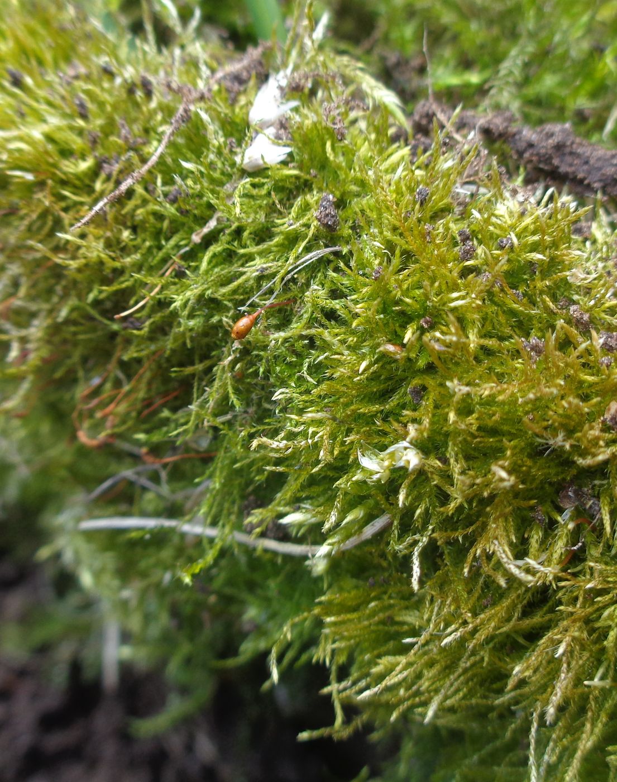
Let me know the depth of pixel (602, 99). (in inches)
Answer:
3 inches
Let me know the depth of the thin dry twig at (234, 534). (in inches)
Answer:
3 inches
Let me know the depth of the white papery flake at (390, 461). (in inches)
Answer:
2 inches
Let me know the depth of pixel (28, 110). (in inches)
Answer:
3 inches
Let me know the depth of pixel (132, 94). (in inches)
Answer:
3 inches
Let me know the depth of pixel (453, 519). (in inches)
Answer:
2 inches
